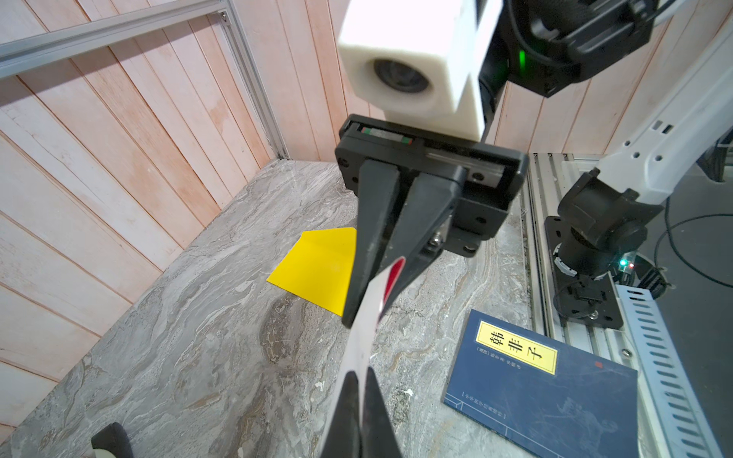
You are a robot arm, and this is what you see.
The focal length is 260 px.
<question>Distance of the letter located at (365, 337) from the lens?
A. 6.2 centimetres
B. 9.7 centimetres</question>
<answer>B</answer>
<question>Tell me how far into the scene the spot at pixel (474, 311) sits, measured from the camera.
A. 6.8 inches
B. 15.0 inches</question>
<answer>B</answer>
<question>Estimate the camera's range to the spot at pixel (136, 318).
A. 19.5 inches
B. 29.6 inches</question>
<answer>A</answer>
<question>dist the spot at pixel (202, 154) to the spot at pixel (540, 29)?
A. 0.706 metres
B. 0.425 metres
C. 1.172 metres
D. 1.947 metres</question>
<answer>A</answer>
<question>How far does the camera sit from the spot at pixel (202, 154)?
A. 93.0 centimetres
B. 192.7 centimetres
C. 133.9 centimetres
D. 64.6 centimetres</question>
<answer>D</answer>
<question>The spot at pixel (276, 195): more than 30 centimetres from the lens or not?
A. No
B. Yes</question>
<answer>B</answer>
